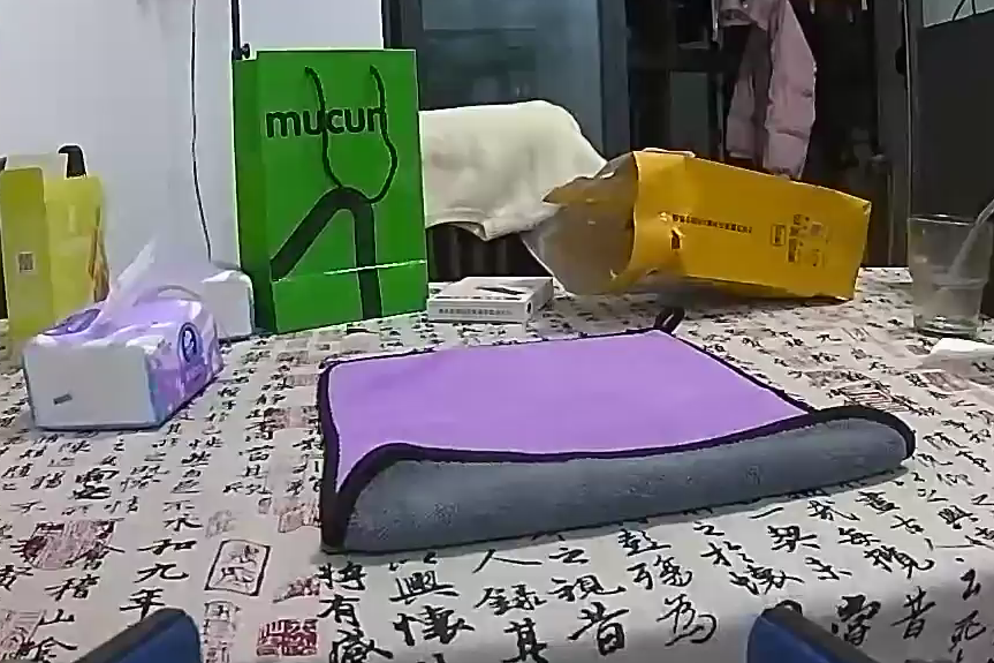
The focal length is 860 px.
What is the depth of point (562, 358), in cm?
64.6
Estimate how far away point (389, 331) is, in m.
0.79
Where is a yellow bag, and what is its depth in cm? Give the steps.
Pixel: (662, 216)
Endpoints: (700, 282), (702, 160)
Size in pixels = √((702 − 700)² + (282 − 160)²) = 122 px
Actual size ≈ 11.3 cm
Depth = focal length × actual size ÷ size in pixels = 860 × 11.3 ÷ 122 = 79.7 cm
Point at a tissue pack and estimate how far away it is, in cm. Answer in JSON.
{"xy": [131, 361], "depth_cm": 51.3}
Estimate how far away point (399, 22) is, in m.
2.19
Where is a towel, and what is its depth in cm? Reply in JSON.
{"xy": [490, 158], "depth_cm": 169.4}
